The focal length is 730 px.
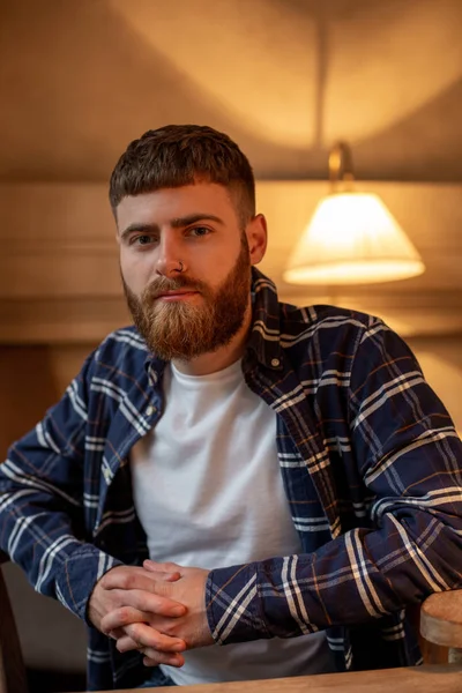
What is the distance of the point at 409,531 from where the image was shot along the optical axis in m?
0.98

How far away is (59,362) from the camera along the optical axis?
5.92 feet

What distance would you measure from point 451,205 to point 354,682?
1.41 m

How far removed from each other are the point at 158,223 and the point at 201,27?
0.94 metres

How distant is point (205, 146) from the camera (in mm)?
1187

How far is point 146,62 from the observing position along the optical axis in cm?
184

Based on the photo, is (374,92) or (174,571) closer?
(174,571)

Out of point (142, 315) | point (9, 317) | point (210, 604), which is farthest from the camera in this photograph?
point (9, 317)

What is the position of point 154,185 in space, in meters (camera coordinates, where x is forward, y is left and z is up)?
(1.16, 0.12, 0.26)

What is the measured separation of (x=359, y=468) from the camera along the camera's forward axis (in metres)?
1.14

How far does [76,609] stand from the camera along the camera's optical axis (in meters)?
1.13

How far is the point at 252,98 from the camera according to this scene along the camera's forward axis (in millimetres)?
1879

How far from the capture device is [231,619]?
0.98 meters

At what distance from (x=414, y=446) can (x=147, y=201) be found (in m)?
0.56

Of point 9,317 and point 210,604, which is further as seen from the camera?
point 9,317

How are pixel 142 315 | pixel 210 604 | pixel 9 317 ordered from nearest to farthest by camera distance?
1. pixel 210 604
2. pixel 142 315
3. pixel 9 317

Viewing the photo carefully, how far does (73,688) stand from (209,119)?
1.44 meters

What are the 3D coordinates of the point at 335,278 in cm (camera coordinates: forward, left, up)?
(182, -26, 17)

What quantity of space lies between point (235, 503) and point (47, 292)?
2.78ft

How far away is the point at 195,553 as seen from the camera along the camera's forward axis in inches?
48.4

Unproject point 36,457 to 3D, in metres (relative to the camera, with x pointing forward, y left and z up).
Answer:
(1.37, 0.37, -0.21)

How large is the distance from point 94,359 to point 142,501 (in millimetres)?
298

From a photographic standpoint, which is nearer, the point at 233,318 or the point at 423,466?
the point at 423,466
